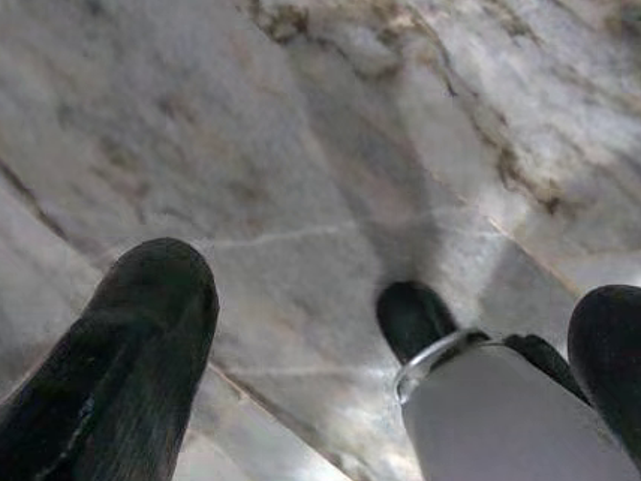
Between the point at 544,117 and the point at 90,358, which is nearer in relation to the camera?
the point at 90,358

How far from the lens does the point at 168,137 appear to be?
658 millimetres

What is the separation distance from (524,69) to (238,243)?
34.3 centimetres

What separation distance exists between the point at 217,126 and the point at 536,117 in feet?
1.08

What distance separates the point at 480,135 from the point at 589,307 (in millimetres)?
544

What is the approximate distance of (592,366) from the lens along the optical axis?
9.4cm

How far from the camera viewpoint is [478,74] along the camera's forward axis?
2.023 ft

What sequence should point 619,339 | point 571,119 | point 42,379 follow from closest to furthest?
point 42,379 < point 619,339 < point 571,119

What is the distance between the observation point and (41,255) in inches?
26.80

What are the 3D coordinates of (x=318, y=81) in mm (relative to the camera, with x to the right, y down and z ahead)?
(-1, -162, 637)

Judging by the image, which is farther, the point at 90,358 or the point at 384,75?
the point at 384,75

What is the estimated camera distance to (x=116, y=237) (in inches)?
26.32

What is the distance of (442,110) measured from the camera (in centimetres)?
62.2

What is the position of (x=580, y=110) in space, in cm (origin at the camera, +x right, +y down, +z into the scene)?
(26.3, -13.1, 60.5)

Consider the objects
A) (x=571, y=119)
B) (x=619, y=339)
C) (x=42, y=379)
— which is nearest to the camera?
(x=42, y=379)

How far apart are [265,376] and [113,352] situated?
594 mm

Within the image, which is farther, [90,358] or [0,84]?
[0,84]

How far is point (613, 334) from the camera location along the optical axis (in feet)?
0.29

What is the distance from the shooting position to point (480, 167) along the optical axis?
61.8 centimetres

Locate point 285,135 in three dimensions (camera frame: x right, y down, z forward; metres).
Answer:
(-0.035, -0.107, 0.642)

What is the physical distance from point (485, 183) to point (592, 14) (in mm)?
198

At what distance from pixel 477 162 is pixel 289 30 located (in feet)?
0.77

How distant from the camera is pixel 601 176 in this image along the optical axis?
1.980 feet
